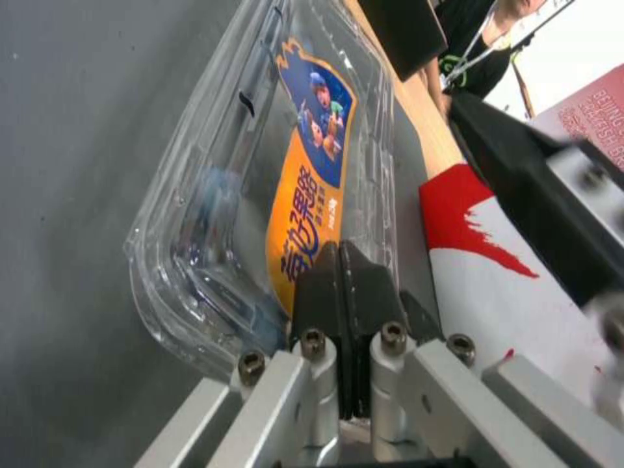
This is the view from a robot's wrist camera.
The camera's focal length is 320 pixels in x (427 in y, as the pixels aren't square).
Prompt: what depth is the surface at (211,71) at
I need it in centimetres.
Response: 16.0 centimetres or so.

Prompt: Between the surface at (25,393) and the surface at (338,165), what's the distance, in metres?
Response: Straight line: 0.147 metres.

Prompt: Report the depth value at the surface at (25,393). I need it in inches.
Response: About 2.8 inches.

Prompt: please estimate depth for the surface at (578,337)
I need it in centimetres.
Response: That's 21.4 centimetres.

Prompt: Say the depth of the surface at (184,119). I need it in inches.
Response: It's roughly 5.4 inches from the lens.

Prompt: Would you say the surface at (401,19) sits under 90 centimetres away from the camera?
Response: yep

